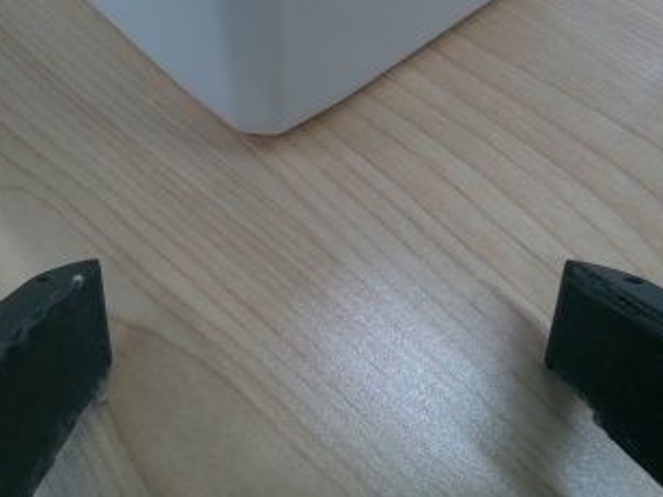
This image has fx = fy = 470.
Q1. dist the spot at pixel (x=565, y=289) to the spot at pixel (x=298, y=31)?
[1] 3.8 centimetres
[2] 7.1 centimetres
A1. 2

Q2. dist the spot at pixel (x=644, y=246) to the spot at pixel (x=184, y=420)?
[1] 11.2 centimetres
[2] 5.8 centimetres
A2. 1

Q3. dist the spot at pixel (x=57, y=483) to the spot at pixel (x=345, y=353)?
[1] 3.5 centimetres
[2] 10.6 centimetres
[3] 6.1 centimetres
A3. 3

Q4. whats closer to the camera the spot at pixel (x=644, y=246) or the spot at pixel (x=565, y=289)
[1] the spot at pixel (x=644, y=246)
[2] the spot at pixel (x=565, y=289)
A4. 2

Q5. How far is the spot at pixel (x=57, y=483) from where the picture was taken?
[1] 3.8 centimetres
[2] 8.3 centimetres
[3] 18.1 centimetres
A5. 2

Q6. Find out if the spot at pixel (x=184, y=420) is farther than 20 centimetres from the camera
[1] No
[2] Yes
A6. 1

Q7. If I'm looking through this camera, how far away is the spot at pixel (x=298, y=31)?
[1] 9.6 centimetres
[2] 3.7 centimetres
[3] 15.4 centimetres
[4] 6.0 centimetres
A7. 1

